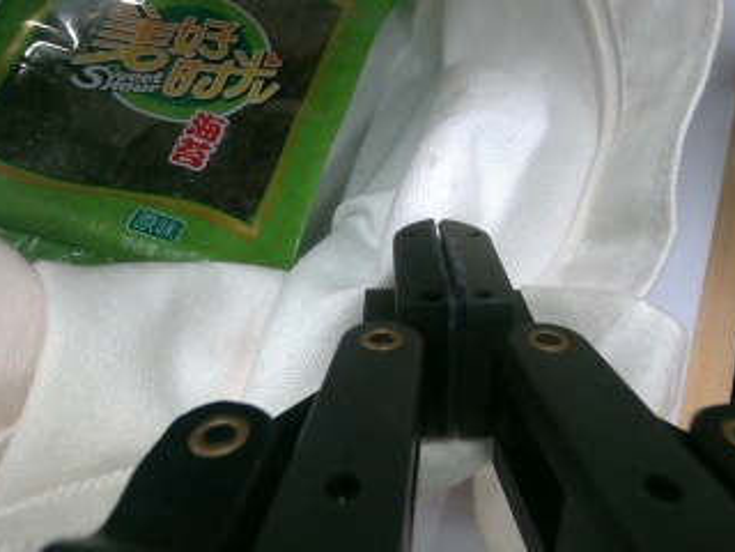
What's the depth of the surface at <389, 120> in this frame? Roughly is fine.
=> Roughly 18cm.
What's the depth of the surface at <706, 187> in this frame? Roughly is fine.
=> Roughly 20cm.
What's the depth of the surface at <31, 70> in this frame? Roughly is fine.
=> Roughly 15cm.
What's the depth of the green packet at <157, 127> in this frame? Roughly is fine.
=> Roughly 15cm.
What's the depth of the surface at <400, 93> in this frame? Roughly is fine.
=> Roughly 18cm.
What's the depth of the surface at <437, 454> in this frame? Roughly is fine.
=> Roughly 9cm.
